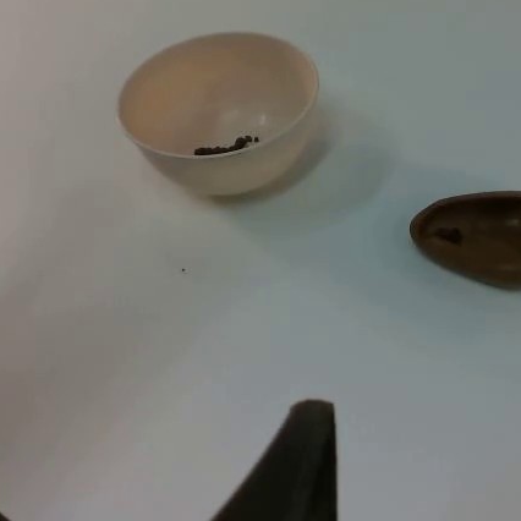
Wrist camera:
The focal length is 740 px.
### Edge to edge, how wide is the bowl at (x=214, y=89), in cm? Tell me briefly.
Approximately 13.7 cm.

